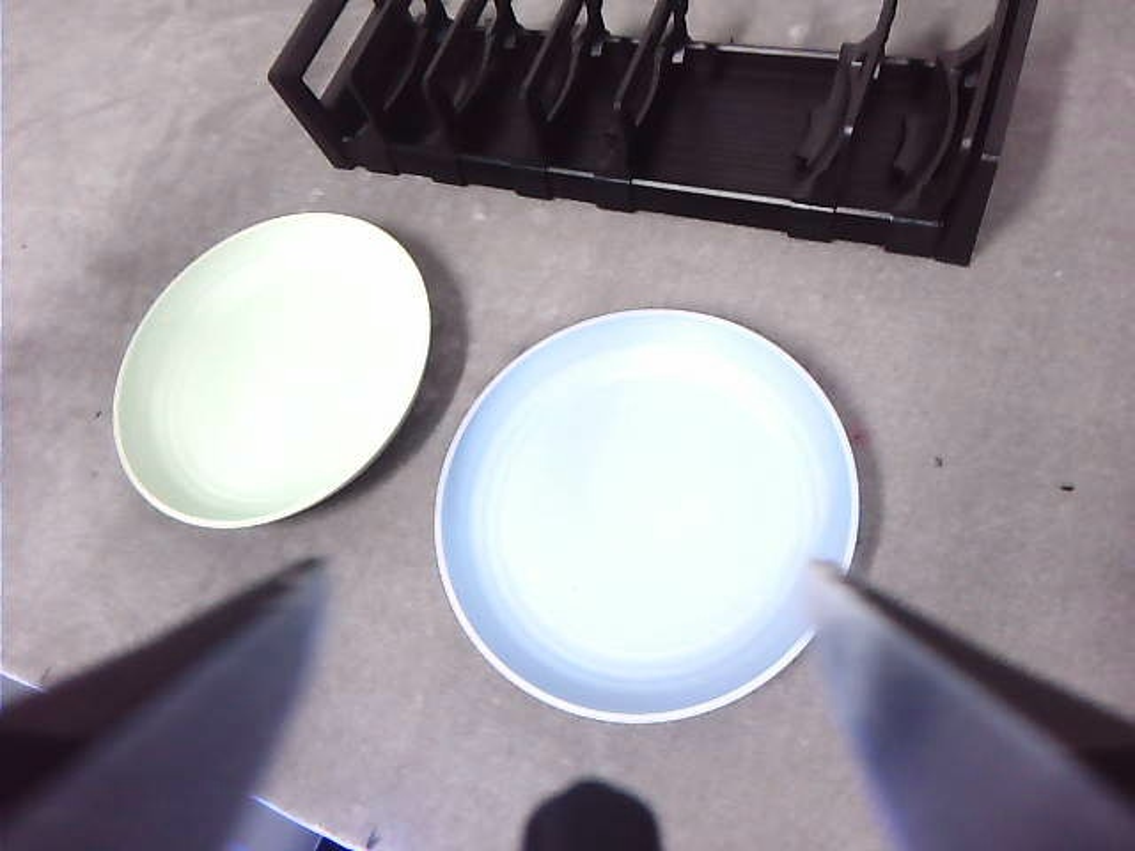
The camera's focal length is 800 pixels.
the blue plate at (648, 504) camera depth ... 399mm.
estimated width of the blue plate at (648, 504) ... 203mm.
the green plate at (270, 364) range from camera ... 492mm.
